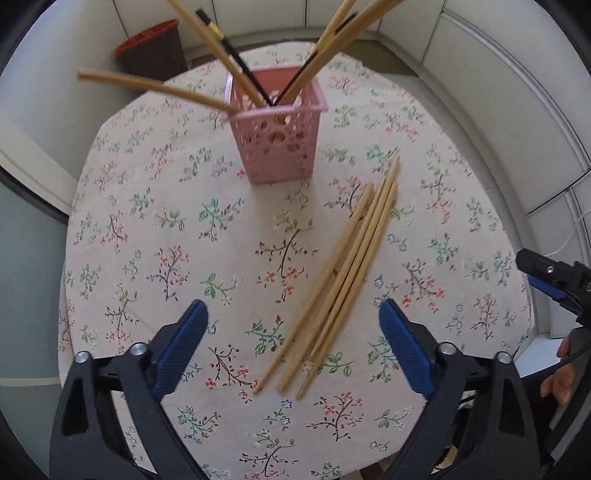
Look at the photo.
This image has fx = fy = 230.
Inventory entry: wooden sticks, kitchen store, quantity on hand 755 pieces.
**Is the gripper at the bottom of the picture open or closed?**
Open

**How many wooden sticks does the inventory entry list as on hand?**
The entry lists 755 pieces on hand.

**Depth check: which is nearer the camera, the loose chopsticks at 344,270 or the pink basket at 277,137? Answer in a sentence.**
The pink basket sits closer.

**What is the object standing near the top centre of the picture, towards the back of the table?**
A pink plastic basket

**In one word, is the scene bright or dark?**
Bright

